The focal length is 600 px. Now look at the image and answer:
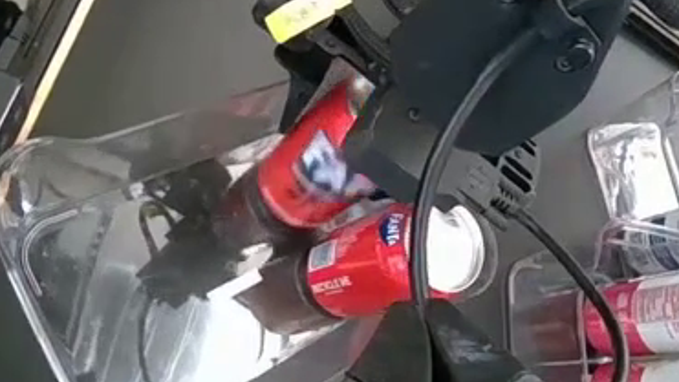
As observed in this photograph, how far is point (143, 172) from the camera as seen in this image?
0.39 meters

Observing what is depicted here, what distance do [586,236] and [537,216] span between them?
6.7 cm

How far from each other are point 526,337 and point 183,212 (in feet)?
1.01

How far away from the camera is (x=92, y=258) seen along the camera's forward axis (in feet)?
1.17

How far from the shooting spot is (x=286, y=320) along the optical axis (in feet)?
1.31

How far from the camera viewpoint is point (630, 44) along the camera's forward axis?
71.4cm

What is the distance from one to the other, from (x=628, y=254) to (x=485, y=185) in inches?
13.34

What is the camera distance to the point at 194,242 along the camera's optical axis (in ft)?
1.27

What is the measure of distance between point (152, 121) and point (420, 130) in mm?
212

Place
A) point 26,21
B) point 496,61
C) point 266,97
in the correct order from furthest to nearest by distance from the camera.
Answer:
1. point 266,97
2. point 26,21
3. point 496,61

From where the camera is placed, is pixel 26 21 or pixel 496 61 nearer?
pixel 496 61

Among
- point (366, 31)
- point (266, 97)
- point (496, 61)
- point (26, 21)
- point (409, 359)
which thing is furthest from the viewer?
point (266, 97)

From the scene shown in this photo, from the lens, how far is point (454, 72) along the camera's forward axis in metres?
0.20

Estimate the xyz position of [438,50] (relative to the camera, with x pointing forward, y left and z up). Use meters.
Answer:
(0.199, -0.033, 0.047)

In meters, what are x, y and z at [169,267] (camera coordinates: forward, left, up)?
(0.375, 0.107, -0.049)

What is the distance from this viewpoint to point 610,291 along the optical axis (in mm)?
518

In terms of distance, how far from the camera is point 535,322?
512 millimetres

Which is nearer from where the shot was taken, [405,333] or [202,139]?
[405,333]

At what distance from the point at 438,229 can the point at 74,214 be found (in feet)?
0.71

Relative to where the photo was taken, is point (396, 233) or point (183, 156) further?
point (183, 156)

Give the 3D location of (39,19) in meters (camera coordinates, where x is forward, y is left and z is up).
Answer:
(0.381, 0.188, 0.107)

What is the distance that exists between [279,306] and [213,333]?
48 millimetres

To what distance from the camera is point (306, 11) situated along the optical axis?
11.04 inches
